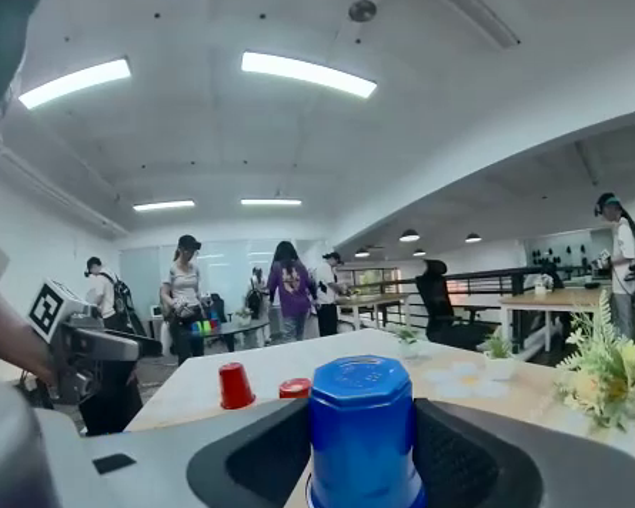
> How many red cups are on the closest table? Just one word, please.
Two
> From the camera, how far is the point at [424, 143] in feet?
~9 feet.
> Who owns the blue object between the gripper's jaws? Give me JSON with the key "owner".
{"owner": "can't tell from the photo"}
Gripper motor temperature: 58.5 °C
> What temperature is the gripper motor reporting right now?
The gripper motor is reporting 58.5 °C.
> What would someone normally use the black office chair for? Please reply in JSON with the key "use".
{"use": "sitting on, usually while working at a desk"}
